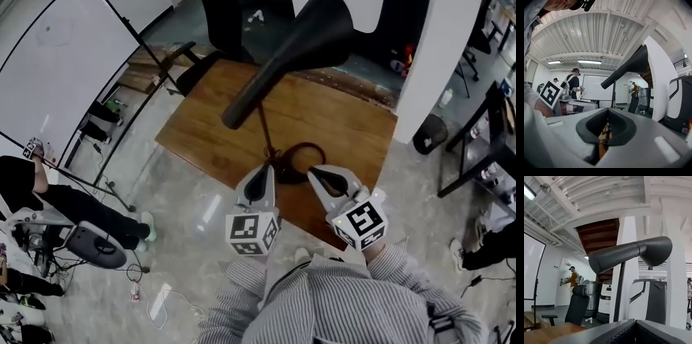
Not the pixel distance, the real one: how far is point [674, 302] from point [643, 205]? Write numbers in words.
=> one hundred seventy-six centimetres
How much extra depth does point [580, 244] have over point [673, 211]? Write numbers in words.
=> two hundred thirty-nine centimetres
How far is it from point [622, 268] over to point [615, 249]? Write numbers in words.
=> five centimetres
